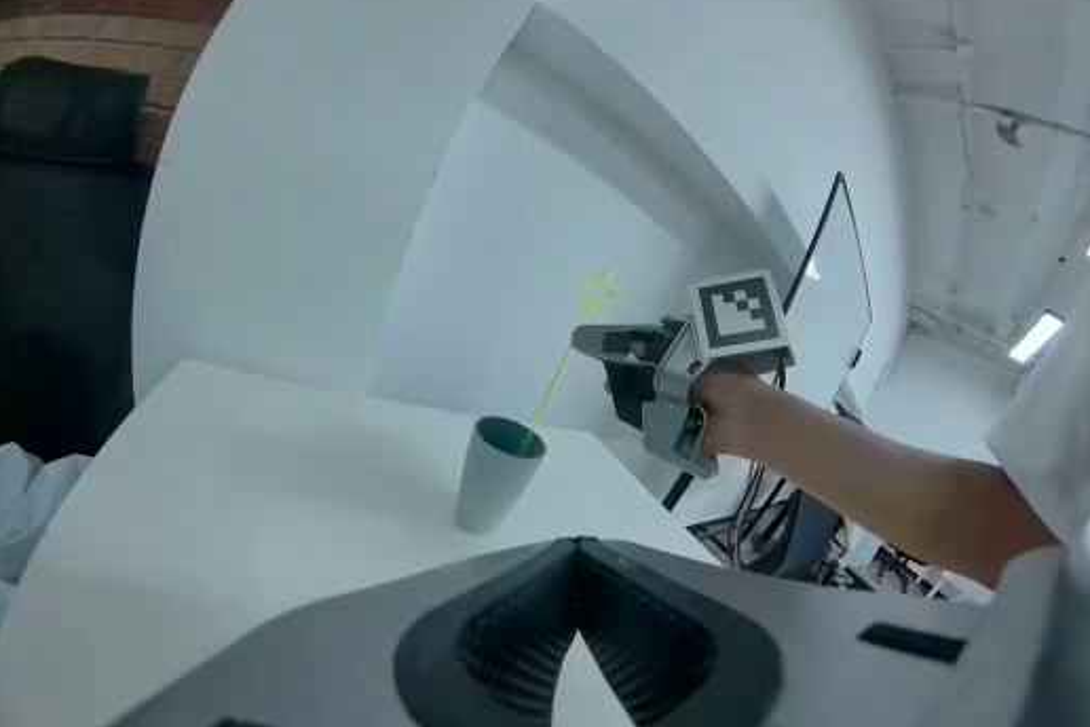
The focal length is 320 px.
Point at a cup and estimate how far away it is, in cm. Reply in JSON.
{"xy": [505, 457], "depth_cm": 29.1}
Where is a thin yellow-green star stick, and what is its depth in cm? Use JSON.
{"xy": [598, 290], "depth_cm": 81.3}
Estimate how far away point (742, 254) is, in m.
1.02
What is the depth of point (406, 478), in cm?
35.7
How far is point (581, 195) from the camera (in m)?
0.67
